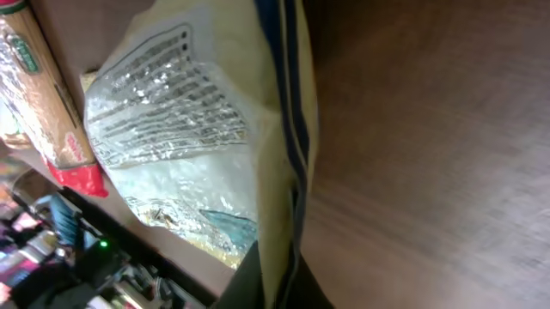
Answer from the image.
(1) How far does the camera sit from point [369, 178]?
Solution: Roughly 11.6 centimeters.
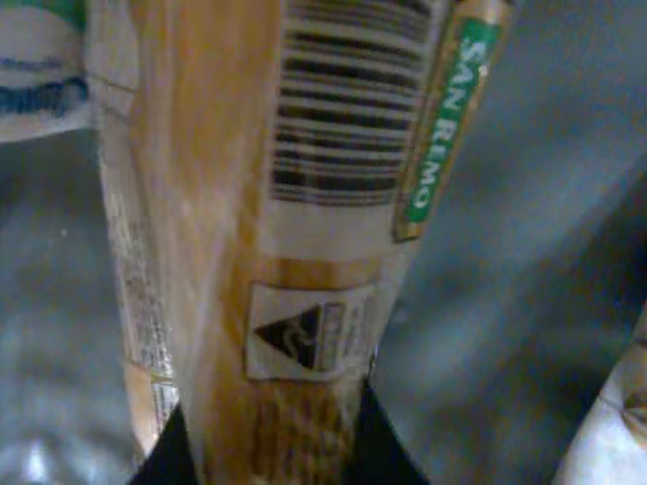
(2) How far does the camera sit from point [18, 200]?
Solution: Roughly 11.4 centimeters.
